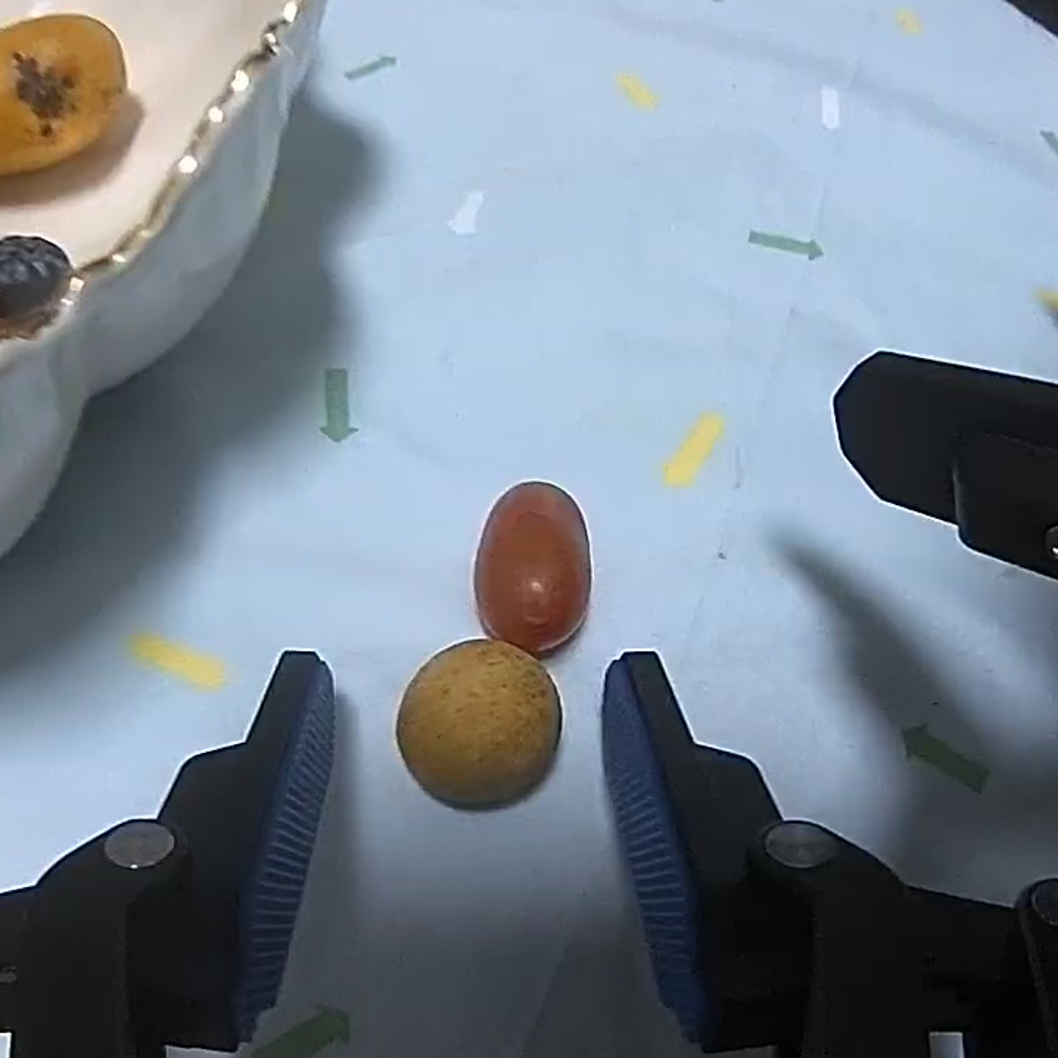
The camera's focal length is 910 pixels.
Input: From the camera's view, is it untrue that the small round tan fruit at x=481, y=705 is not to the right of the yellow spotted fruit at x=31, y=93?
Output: yes
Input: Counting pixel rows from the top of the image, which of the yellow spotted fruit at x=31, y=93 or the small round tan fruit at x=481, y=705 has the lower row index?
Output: the yellow spotted fruit
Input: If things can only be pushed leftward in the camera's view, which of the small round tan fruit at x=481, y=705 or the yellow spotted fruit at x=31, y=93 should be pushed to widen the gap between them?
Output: the yellow spotted fruit
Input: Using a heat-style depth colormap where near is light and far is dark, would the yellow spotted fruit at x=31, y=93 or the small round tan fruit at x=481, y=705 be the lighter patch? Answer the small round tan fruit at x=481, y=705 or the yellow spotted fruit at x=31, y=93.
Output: the small round tan fruit
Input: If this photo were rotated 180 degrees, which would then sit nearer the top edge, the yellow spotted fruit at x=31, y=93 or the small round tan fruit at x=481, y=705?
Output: the small round tan fruit
